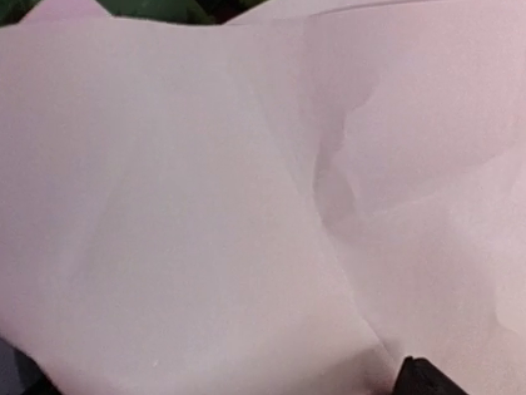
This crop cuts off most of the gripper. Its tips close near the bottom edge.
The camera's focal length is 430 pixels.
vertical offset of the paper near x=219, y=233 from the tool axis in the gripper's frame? up: 0.040 m
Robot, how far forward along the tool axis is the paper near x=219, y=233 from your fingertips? roughly 0.007 m
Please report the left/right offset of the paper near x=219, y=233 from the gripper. left: 0.005 m
